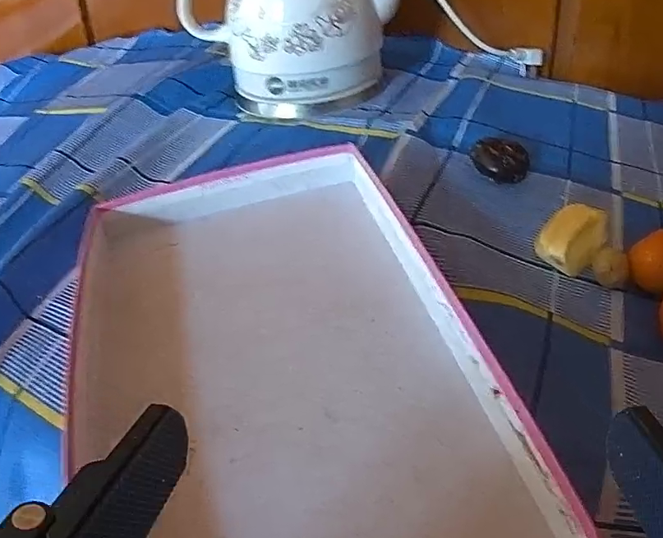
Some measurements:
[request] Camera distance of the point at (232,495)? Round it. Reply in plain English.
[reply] Looks like 20 cm.
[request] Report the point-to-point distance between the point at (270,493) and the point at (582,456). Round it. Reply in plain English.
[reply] About 14 cm, straight-line.
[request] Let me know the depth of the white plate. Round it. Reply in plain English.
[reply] I can't spot any white plate.
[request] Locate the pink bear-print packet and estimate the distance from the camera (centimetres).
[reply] I can't spot any pink bear-print packet.
